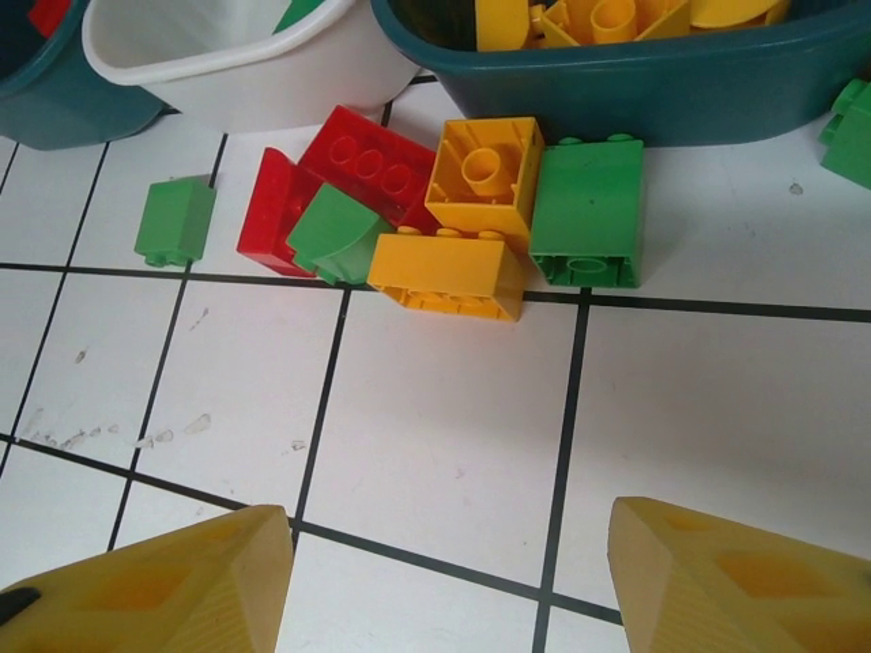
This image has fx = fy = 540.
As the camera sees it, are both 'the gripper isn't left of the lone green brick at pixel (x=178, y=219)' and 'the lone green brick at pixel (x=178, y=219) isn't right of the gripper' true?
Answer: yes
After turning this image a quarter turn clockwise, is the red brick at pixel (x=361, y=163) above or below the lone green brick at pixel (x=178, y=219)?
Answer: below
